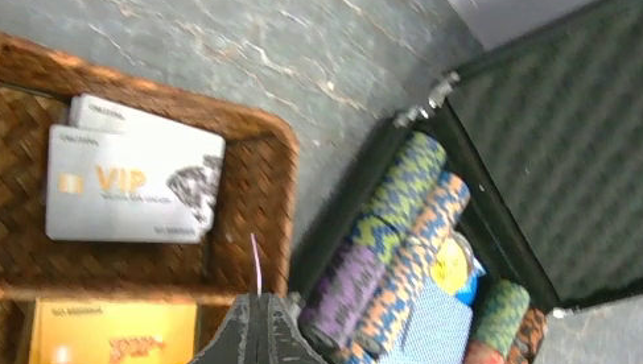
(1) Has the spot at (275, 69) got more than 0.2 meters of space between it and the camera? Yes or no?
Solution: yes
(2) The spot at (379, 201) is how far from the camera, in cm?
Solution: 41.1
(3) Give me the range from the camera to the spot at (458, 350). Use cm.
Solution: 49.3
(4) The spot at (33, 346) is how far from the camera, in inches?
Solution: 9.8
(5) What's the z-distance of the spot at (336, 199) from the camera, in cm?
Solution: 42.5
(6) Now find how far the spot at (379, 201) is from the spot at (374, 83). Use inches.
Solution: 4.2
